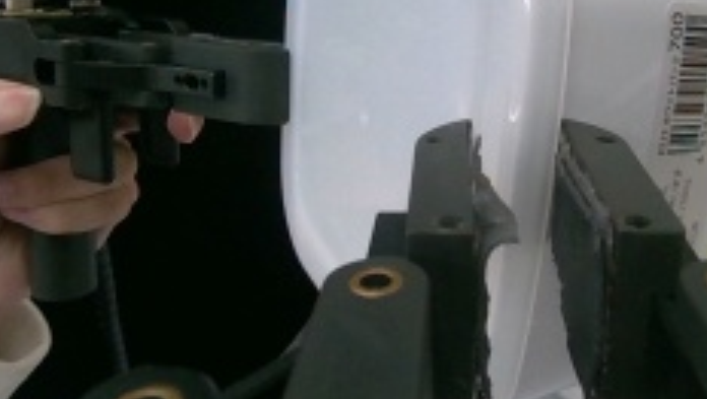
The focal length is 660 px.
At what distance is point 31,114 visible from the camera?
22.2cm

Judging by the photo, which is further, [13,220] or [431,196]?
[13,220]

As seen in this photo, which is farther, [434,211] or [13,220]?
[13,220]

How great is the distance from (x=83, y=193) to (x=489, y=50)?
19.5 cm

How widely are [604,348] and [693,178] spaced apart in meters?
0.09

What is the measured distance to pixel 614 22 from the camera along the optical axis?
4.17 inches

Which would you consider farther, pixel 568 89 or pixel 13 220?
pixel 13 220

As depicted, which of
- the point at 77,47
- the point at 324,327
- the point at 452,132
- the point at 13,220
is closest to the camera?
the point at 324,327

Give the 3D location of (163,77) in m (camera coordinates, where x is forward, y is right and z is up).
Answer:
(0.212, -0.057, 0.038)

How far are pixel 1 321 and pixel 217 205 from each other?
3.184 feet

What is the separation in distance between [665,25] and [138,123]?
7.78 inches

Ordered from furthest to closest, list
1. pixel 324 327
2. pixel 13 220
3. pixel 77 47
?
pixel 13 220, pixel 77 47, pixel 324 327

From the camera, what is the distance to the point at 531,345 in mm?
117

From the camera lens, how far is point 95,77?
212mm

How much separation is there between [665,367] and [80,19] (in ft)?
0.75

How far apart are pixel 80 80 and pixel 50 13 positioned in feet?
0.15

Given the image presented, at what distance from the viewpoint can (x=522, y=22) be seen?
0.09 metres

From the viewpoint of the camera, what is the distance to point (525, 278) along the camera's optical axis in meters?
0.11

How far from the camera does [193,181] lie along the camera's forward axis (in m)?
1.25

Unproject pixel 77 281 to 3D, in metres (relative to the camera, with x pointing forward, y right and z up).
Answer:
(0.282, -0.105, -0.031)

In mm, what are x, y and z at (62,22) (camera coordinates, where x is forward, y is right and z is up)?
(238, -97, 61)

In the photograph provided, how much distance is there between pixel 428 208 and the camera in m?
0.08

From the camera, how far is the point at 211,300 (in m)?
1.36
